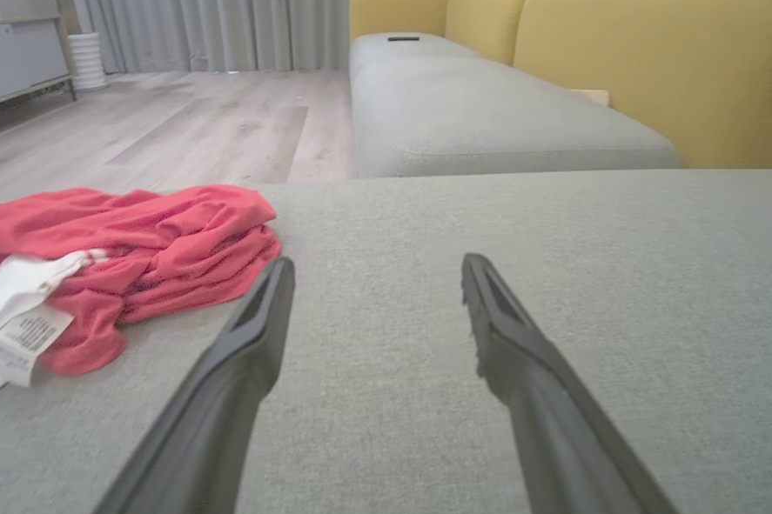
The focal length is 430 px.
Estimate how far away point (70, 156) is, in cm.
172.0
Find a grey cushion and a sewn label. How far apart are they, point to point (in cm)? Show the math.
Grey cushion: pixel (455, 116), depth ≈ 81.6 cm
Sewn label: pixel (33, 329), depth ≈ 23.9 cm
Offset in the image plane ≈ 44.8 cm
Depth offset = 81.6 − 23.9 = 57.7 cm
Distance = √(offset in the image plane² + depth offset²) = √(44.8² + 57.7²) = 73.1 cm
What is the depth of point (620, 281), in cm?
30.8
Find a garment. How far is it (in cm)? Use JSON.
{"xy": [188, 242], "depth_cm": 28.7}
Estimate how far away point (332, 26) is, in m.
3.596
